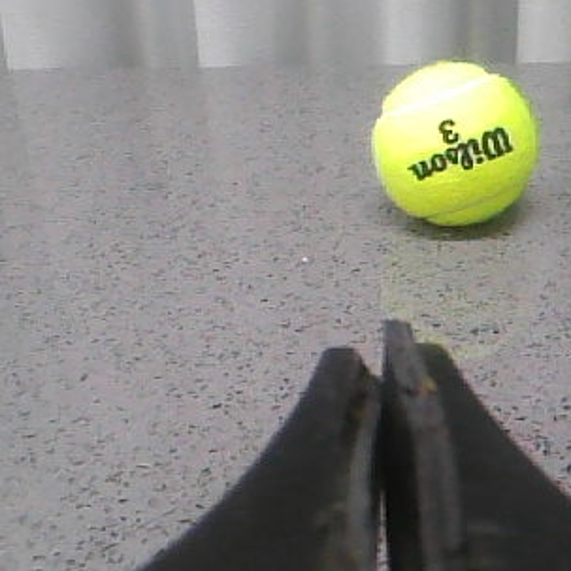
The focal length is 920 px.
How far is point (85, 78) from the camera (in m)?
0.709
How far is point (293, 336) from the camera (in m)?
0.328
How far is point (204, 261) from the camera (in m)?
0.391
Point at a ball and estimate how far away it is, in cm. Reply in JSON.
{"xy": [455, 130], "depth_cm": 37.5}
